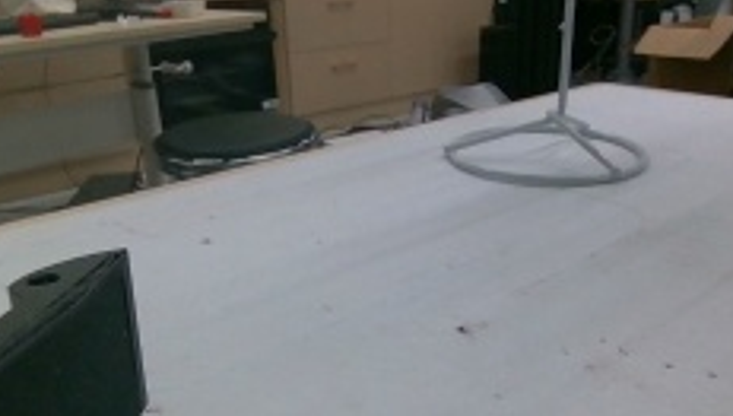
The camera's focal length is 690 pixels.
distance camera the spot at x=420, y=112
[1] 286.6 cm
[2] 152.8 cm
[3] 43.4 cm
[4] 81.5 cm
[1]
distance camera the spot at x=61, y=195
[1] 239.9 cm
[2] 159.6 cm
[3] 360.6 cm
[1]
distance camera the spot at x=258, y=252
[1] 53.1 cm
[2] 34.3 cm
[2]
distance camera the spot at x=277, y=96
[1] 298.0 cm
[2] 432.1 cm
[1]
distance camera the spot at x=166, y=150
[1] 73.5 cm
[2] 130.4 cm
[2]
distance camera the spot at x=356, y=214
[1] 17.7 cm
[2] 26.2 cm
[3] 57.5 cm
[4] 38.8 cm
[4]
